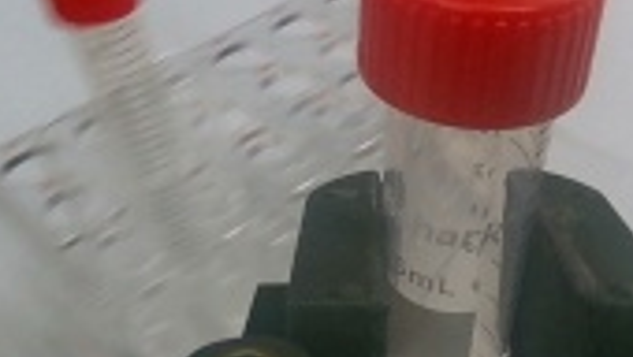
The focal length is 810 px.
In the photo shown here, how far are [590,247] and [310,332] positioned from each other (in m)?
0.029

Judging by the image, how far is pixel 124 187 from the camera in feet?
0.721

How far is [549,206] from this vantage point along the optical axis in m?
0.084

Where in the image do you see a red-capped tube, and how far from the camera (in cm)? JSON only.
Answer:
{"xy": [459, 176], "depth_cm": 6.9}

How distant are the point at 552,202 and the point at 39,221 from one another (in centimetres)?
15.9

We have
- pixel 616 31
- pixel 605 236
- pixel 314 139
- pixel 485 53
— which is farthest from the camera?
pixel 616 31

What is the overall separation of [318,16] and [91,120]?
8.2 centimetres

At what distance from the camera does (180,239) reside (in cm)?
20.4

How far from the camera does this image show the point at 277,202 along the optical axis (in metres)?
0.210

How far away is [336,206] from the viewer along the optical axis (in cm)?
8.9

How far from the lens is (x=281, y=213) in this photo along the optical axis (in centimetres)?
21.0

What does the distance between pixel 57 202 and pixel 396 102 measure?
170 mm

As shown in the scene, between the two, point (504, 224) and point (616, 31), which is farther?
point (616, 31)

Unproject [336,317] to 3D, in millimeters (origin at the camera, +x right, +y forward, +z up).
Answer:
(2, 72, -13)

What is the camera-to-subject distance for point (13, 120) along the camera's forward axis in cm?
37.4

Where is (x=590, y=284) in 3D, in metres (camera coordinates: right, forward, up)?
(0.025, 0.072, -0.010)

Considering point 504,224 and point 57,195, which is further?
point 57,195

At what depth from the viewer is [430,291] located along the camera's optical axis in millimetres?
79
